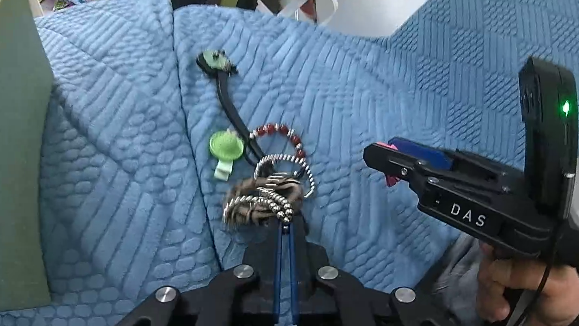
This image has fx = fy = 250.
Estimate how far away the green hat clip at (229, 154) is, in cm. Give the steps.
Real size ~ 2.0 cm
Edge pixels: (215, 157), (243, 152)
Size in the image = sqrt((243 - 215)**2 + (157 - 152)**2) = 28 px
Depth = focal length * real size / size in the image = 250 * 2.0 / 28 = 17.9 cm
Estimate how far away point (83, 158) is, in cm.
13.0
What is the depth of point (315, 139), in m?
0.219
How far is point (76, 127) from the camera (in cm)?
13.5
